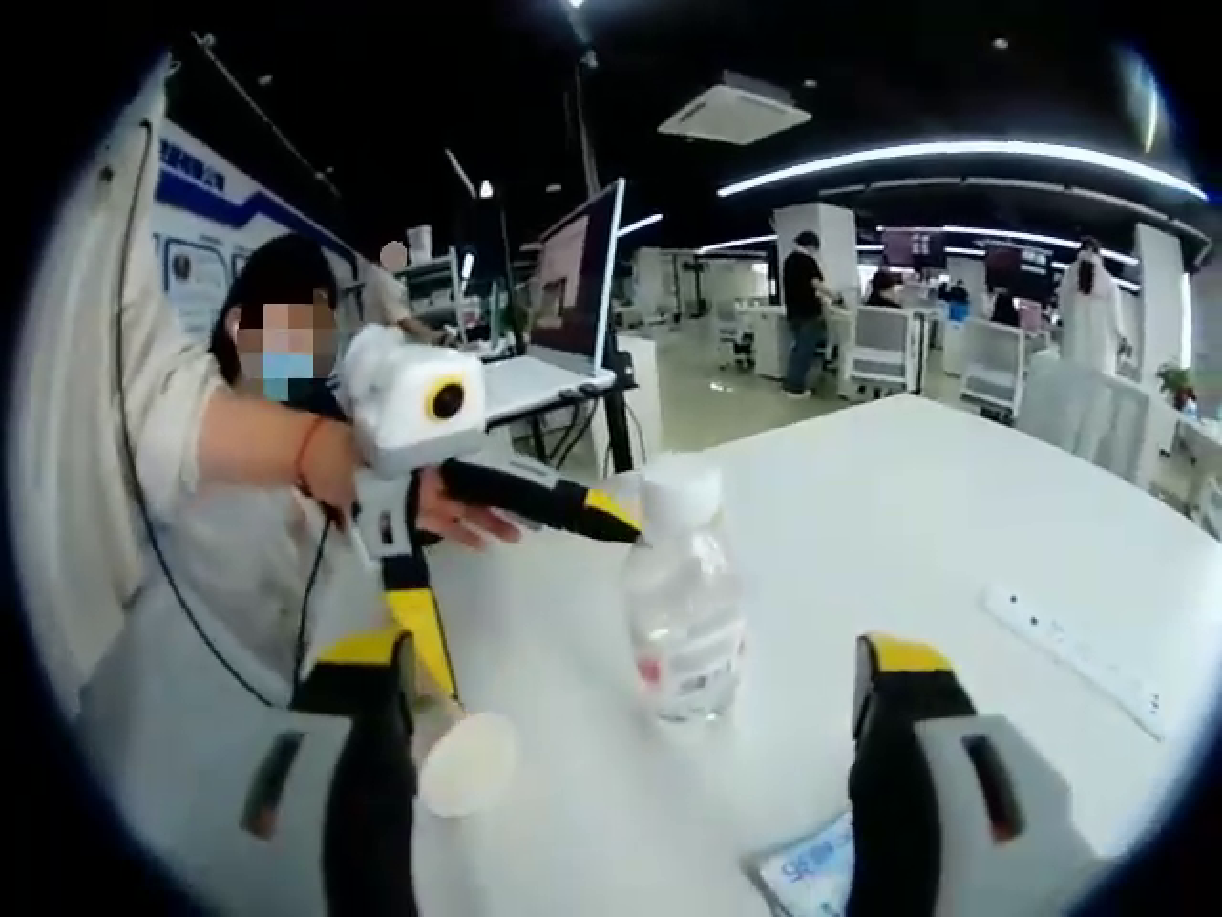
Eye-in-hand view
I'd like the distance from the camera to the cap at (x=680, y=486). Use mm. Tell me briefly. Seen from the camera, the cap at (x=680, y=486) lies at a depth of 143 mm.
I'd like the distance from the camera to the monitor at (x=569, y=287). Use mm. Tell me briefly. Seen from the camera, the monitor at (x=569, y=287) lies at a depth of 528 mm.
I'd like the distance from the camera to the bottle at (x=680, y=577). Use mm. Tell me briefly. Seen from the camera, the bottle at (x=680, y=577) lies at a depth of 153 mm.
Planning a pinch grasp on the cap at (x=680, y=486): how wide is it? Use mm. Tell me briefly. The true width of the cap at (x=680, y=486) is 29 mm.
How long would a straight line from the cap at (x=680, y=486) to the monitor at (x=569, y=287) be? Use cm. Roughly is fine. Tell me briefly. The distance from the cap at (x=680, y=486) to the monitor at (x=569, y=287) is 48 cm.
